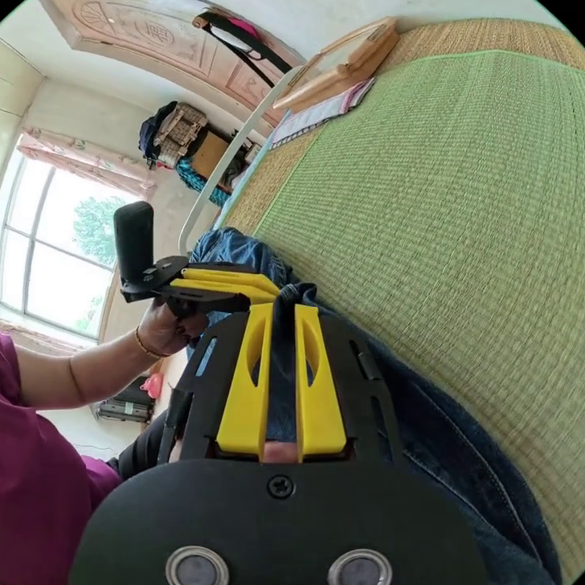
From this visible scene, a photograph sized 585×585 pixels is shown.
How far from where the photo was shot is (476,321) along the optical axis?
143mm

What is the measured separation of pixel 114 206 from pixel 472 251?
3.602 metres

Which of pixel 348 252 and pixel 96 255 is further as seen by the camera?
pixel 96 255

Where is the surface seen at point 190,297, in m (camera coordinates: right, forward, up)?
(-0.092, 0.192, -0.004)

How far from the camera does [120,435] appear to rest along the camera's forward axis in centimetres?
261.4

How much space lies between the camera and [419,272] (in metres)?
0.197

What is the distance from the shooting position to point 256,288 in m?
0.202

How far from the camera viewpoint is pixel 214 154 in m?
2.008

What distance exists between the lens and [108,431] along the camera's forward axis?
2.521 m

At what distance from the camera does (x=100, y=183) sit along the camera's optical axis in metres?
2.047

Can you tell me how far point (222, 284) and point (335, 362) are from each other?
150mm

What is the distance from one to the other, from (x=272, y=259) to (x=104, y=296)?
3.853m

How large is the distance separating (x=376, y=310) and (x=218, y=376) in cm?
18.2

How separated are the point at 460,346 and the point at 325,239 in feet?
0.734

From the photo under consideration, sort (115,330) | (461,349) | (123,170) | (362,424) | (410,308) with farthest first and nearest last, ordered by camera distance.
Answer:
(115,330) → (123,170) → (410,308) → (461,349) → (362,424)

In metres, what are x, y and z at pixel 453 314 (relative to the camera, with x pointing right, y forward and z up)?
(0.134, 0.159, -0.015)

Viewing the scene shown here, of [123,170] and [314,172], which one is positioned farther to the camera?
[123,170]

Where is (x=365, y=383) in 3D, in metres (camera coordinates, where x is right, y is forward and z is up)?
(0.027, 0.076, -0.033)

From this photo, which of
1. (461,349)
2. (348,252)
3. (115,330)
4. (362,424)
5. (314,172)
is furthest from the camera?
(115,330)

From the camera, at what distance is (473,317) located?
0.479 feet

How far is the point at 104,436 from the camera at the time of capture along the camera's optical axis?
237.3 cm

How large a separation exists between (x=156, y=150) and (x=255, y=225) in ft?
6.356

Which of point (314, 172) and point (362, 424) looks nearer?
point (362, 424)
